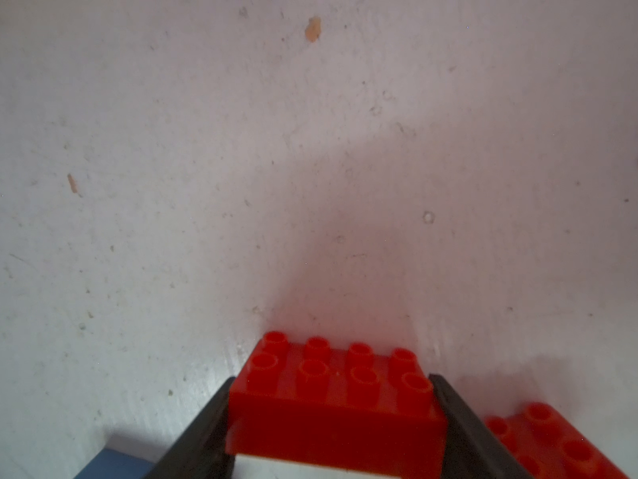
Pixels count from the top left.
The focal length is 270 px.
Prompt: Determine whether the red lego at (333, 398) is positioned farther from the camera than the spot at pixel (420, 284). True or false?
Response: False.

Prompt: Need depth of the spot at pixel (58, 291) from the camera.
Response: Around 11.4 centimeters.

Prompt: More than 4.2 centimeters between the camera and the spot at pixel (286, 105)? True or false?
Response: True.

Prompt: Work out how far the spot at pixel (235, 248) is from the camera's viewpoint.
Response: Around 10.6 centimeters.

